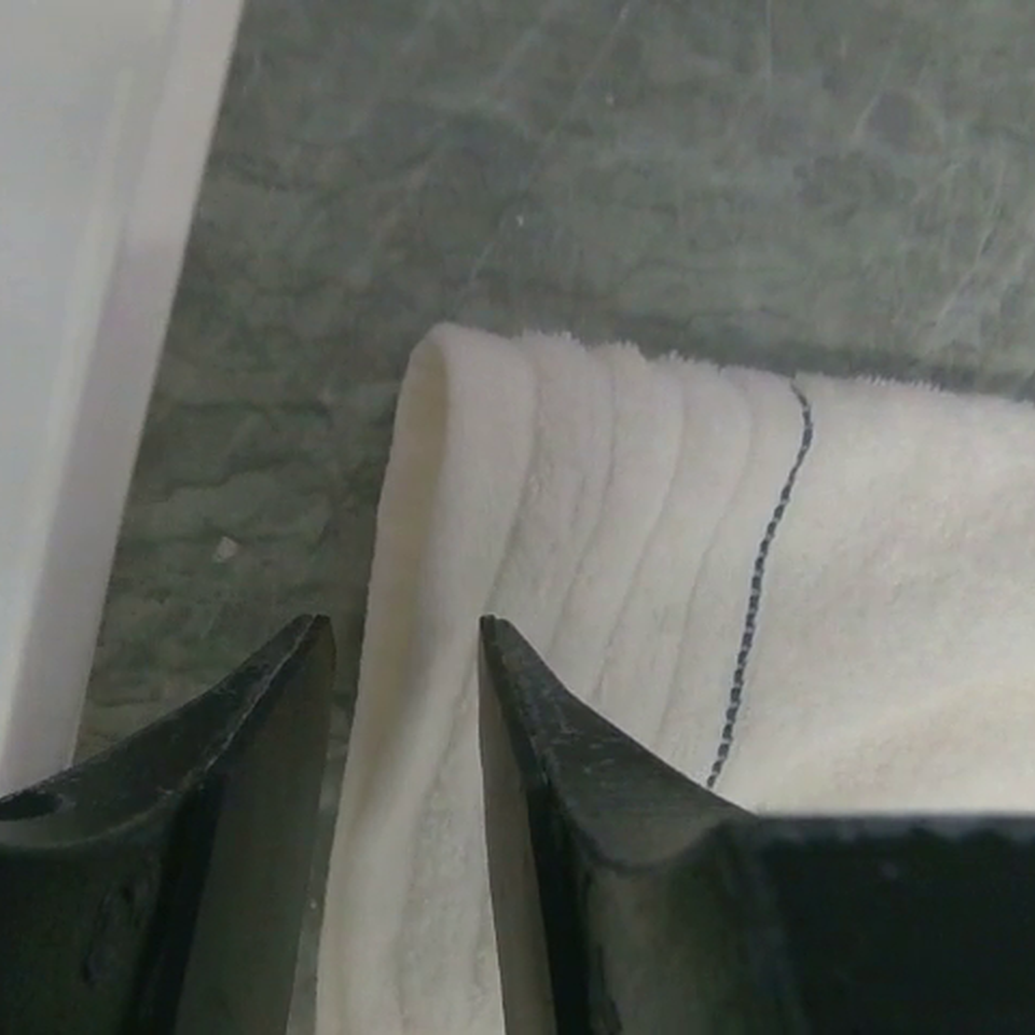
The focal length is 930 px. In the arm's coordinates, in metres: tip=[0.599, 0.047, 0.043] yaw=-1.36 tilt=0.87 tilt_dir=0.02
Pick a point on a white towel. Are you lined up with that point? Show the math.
White towel: pixel (908, 598)
Spot straight below the gripper: (381, 614)
Error right in the picture ≈ 0.110 m
Error up in the picture ≈ 0.001 m
Picture right, in the arm's axes = (cos(yaw), sin(yaw)) = (cos(-1.36), sin(-1.36)) = (0.209, -0.978)
Picture up, in the arm's axes = (-sin(yaw), cos(yaw)) = (0.978, 0.209)
Move = error right × picture right + error up × picture up = 0.110 × (0.209, -0.978) + 0.001 × (0.978, 0.209) = (0.024, -0.107) m
Target = tip + move = (0.599, 0.047) + (0.024, -0.107) = (0.623, -0.060) m
Length of the move = √(0.024² + (-0.107)²) = 0.110 m
Lined up (within 0.02 m)? 0.110 ≥ 0.02, so no
